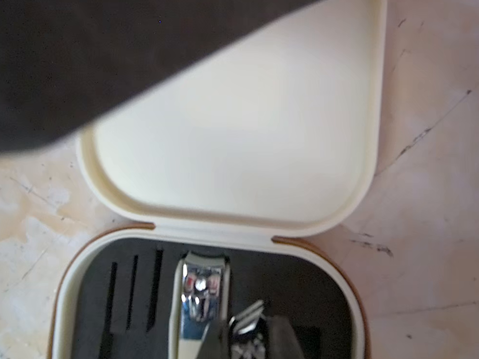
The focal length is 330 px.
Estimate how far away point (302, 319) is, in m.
0.118
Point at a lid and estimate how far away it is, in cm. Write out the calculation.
Location: (243, 145)
Edge pixels: (125, 215), (381, 84)
Apparent size = √((381 - 125)² + (215 - 84)²) = 288 px
True size ≈ 11.2 cm
Distance = focal length · true size / apparent size = 330 · 11.2 / 288 = 12.8 cm
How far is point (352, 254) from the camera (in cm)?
12.7
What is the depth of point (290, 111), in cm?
13.1
